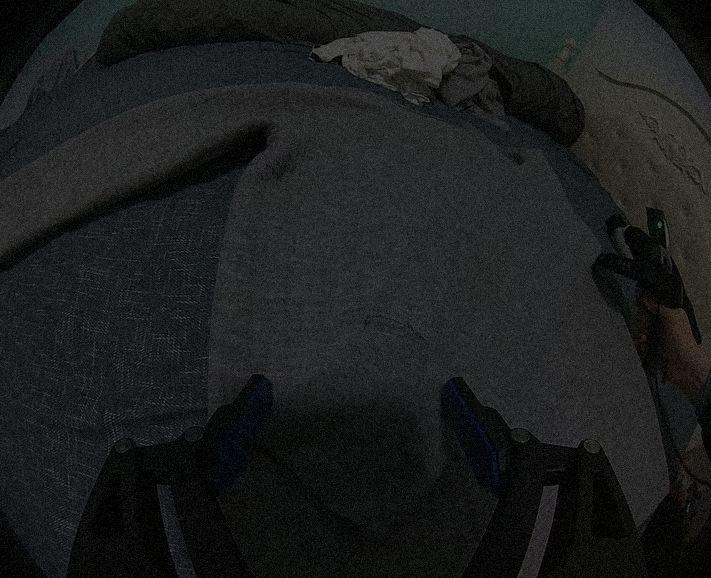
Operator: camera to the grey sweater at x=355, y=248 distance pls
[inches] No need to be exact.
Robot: Somewhere near 6 inches.
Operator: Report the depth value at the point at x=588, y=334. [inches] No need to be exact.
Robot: That's 7 inches.
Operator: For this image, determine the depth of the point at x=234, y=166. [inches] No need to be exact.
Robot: Roughly 6 inches.
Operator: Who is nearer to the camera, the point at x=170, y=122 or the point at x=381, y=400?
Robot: The point at x=381, y=400 is closer to the camera.
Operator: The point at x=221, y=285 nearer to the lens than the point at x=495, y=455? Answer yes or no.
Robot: no
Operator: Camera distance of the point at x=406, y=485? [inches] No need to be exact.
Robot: 4 inches, roughly.
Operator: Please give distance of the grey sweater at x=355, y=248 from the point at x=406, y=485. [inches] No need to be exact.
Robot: Best guess: 5 inches.
